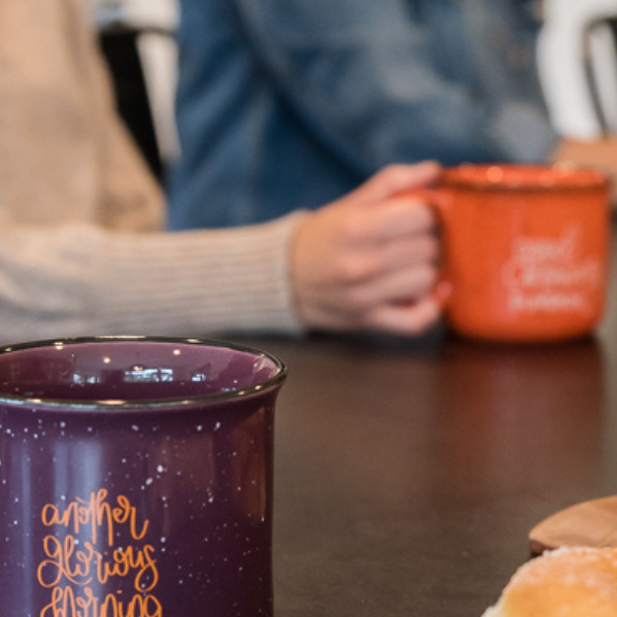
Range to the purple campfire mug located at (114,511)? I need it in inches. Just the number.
20.6
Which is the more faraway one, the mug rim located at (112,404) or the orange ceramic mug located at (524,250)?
orange ceramic mug
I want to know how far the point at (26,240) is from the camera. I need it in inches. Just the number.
43.4
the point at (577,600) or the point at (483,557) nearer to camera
point at (577,600)
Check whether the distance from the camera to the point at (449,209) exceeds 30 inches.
Yes.
